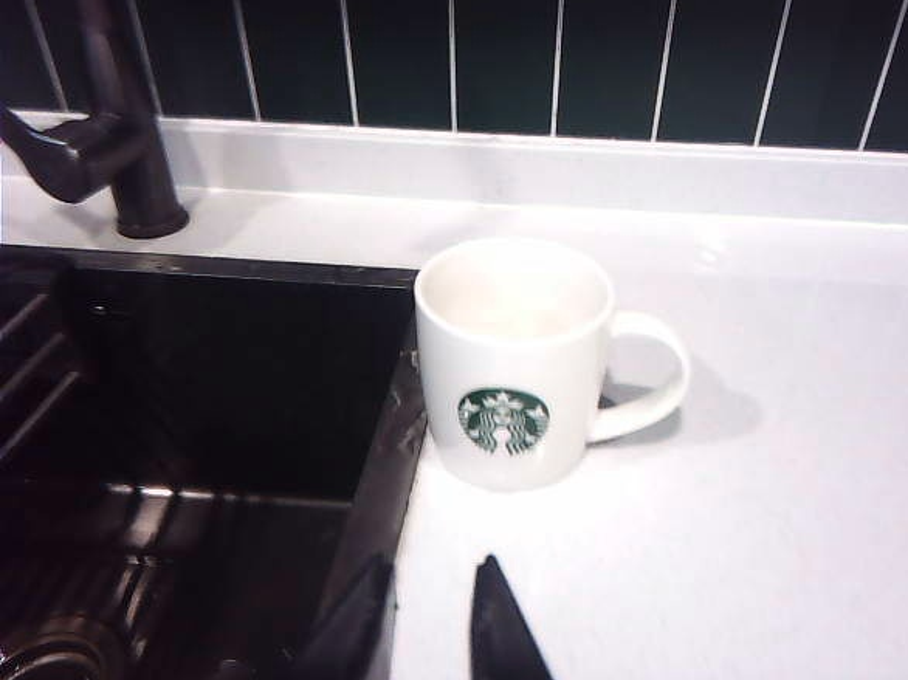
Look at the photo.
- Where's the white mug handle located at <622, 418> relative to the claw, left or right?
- right
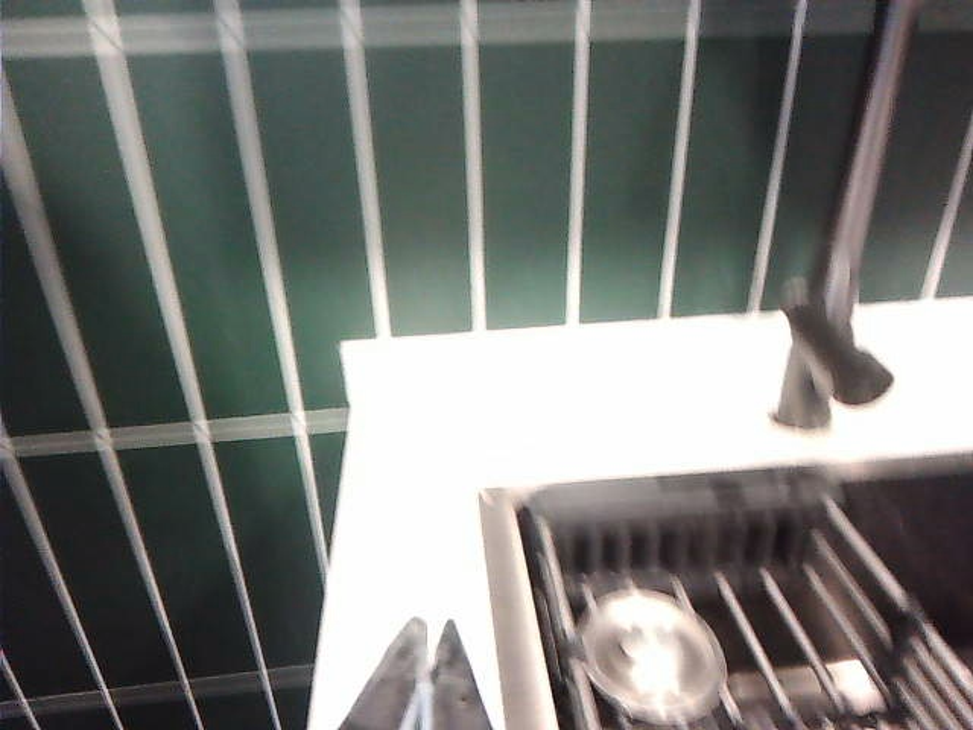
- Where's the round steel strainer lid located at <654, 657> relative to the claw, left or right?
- right
